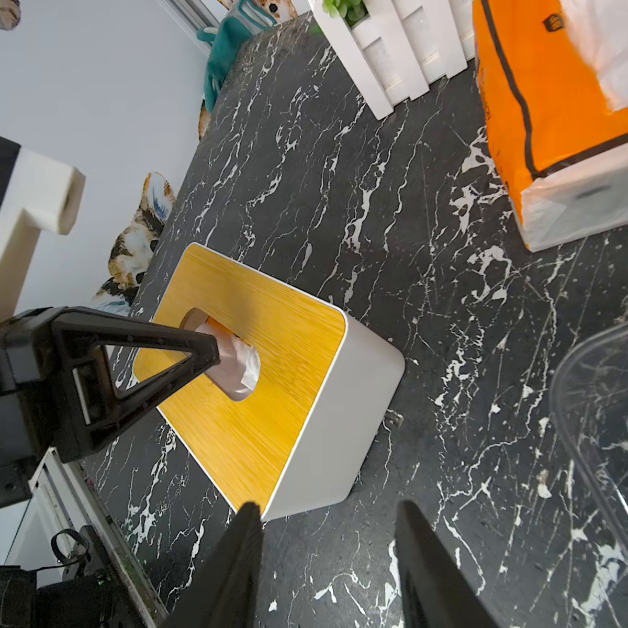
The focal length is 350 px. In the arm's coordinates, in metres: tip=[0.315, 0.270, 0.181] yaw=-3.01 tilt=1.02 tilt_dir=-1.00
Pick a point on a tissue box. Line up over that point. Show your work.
Tissue box: at (277, 413)
Spot straight below the gripper: (482, 500)
Error right in the picture ≈ -0.088 m
Error up in the picture ≈ 0.045 m
Picture right, in the arm's axes = (cos(yaw), sin(yaw)) = (cos(-3.01), sin(-3.01)) = (-0.991, -0.131)
Picture up, in the arm's axes = (-sin(yaw), cos(yaw)) = (0.131, -0.991)
Move = error right × picture right + error up × picture up = -0.088 × (-0.991, -0.131) + 0.045 × (0.131, -0.991) = (0.093, -0.033) m
New position = tip + move = (0.315, 0.270) + (0.093, -0.033) = (0.408, 0.237) m
Distance to move = √(0.093² + (-0.033)²) = 0.099 m
Already lined up (within 0.02 m)? 0.099 ≥ 0.02, so no
